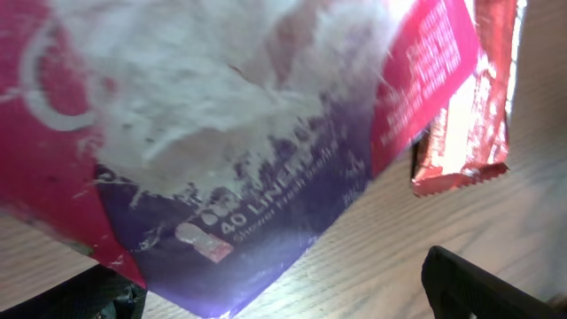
Need the left-right offset of the packet near 240,133 wrt the fingertips. Answer: Left by 0.9 cm.
Should the gripper go up or down in the onboard camera view so it's aimed squarely at the packet near 240,133? Answer: Up.
Up or down, and how much, to bring the fingers in line with the red bar near 469,116 in the wrist camera picture? Answer: Up by 3.2 cm.
With respect to the gripper, is the red bar near 469,116 located on the left or on the right? Answer: Right.
How far is the red bar near 469,116 beyond where the jaws currently end, along the gripper axis? Answer: ~5.7 cm.
